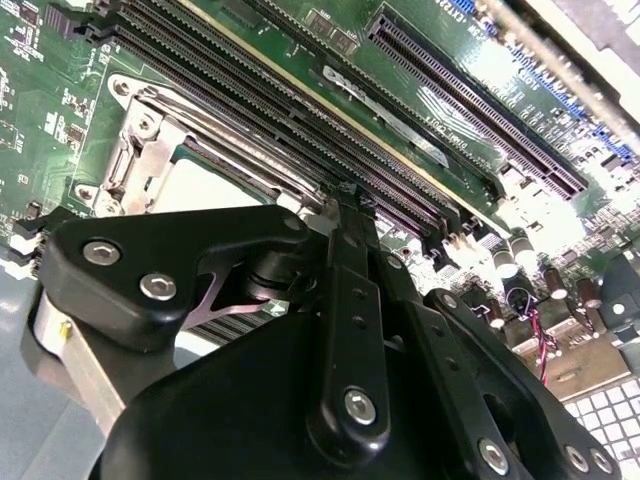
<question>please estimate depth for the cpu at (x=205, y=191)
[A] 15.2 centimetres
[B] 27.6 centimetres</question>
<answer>A</answer>
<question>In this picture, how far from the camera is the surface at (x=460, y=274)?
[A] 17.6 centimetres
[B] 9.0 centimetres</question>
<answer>A</answer>
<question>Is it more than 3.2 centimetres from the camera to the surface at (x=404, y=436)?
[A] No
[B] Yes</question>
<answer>B</answer>
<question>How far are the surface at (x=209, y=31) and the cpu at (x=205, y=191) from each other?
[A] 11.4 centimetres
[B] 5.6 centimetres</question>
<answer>B</answer>
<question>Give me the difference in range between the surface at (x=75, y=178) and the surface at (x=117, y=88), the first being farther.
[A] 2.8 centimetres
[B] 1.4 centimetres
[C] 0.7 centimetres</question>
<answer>A</answer>
